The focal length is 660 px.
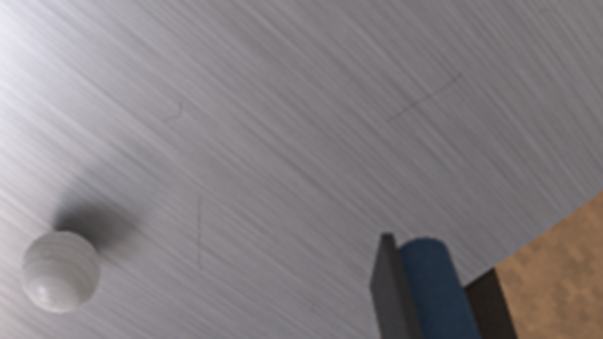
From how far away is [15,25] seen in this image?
224 mm

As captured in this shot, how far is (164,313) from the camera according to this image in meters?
0.313

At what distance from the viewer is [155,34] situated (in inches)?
9.06

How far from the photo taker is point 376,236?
289 mm

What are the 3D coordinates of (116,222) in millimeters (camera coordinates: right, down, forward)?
(-80, 23, 279)

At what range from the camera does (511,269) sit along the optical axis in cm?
132.6

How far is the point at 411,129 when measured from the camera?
0.258 m

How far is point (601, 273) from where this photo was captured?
135.0 cm

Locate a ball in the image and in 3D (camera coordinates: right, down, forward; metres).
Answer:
(60, 271), at (-0.097, 0.042, 0.255)

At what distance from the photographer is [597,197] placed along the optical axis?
4.023ft

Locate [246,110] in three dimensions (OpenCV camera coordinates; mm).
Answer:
(-21, -22, 250)
